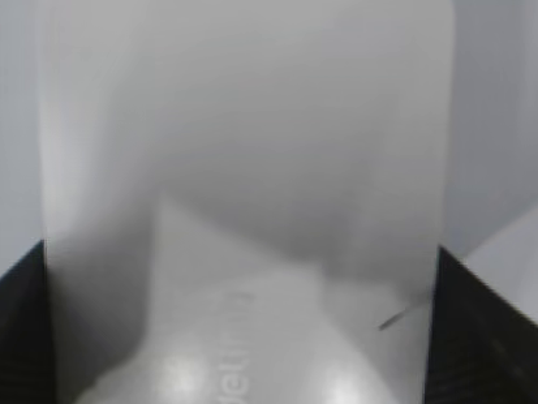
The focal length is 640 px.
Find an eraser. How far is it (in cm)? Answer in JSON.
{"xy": [244, 177], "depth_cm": 9.5}
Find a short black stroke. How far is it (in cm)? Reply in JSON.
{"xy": [395, 317], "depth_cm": 10.0}
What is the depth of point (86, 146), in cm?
9.5
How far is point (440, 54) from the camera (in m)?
0.092
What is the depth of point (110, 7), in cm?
9.1
